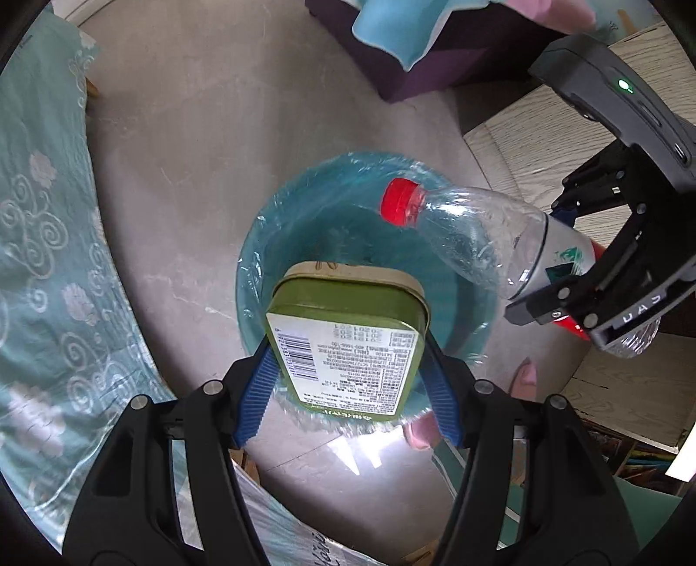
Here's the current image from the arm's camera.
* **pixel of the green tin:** <348, 340>
